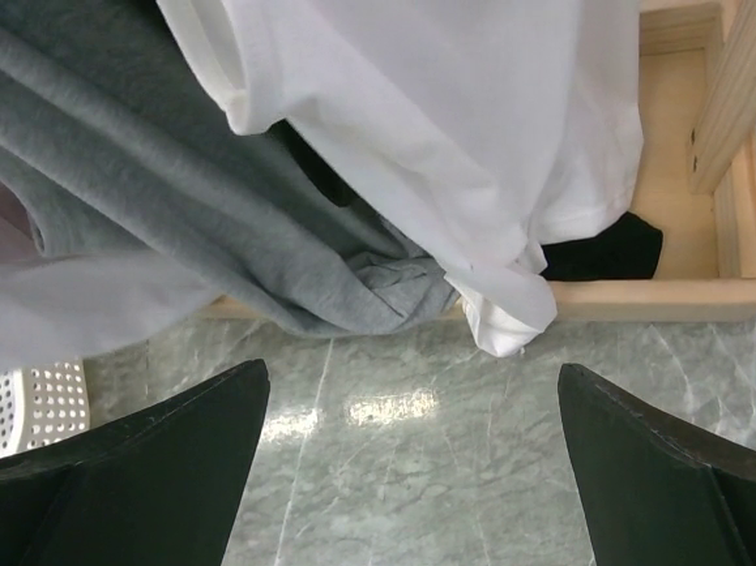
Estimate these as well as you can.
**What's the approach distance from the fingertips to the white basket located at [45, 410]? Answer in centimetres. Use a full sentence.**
To be level with the white basket located at [45, 410], the gripper must still advance 11.5 cm.

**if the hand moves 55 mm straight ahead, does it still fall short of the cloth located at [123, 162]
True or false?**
true

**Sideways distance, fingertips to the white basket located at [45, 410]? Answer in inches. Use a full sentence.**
Laterally, the white basket located at [45, 410] lies away from the gripper tips by 11.9 in to the left.

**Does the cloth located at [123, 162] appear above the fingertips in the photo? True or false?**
True.

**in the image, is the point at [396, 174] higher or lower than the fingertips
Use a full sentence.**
The point at [396, 174] is higher in the image.

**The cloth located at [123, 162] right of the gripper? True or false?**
false

